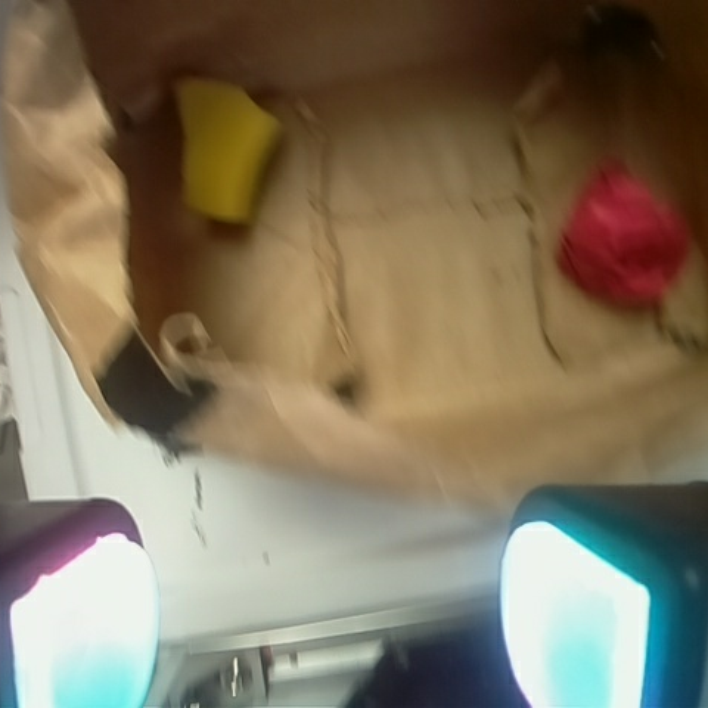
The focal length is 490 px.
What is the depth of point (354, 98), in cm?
26.7
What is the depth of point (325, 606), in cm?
23.7
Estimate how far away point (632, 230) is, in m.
0.201
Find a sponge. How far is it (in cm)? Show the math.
Location: (232, 136)
Edge pixels: (185, 151), (273, 151)
Size in the image = 273 - 185 = 88 px
True size ≈ 4.6 cm
Depth = focal length × true size / size in the image = 490 × 4.6 / 88 = 25.6 cm
